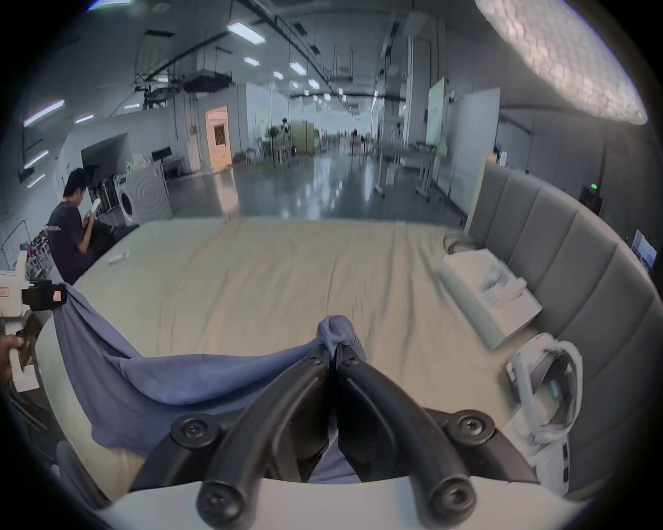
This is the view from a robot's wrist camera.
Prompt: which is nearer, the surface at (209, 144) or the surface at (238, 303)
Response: the surface at (238, 303)

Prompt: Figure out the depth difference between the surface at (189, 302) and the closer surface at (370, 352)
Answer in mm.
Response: about 76 mm

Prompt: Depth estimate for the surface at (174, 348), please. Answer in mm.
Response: about 324 mm

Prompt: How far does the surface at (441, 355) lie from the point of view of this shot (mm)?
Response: about 341 mm

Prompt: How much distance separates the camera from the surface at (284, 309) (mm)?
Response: about 443 mm

